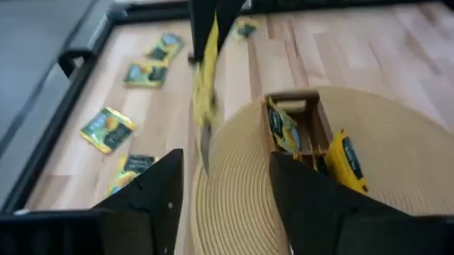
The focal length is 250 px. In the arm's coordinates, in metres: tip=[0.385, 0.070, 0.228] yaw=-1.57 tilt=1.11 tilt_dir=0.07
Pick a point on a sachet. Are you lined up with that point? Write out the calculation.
Sachet: at (205, 84)
Going straight down, the gripper lands: below the picture
Gap right in the picture ≈ -0.009 m
Gap up in the picture ≈ 0.036 m
Picture right, in the arm's axes = (cos(yaw), sin(yaw)) = (cos(-1.57), sin(-1.57)) = (0.001, -1.000)
Picture up, in the arm's axes = (-sin(yaw), cos(yaw)) = (1.000, 0.001)
Move = gap right × picture right + gap up × picture up = -0.009 × (0.001, -1.000) + 0.036 × (1.000, 0.001) = (0.036, 0.009) m
Goal = tip + move = (0.385, 0.070) + (0.036, 0.009) = (0.421, 0.079) m
Distance to move = √(0.036² + 0.009²) = 0.037 m
Lined up (within 0.02 m)? 0.037 ≥ 0.02, so no
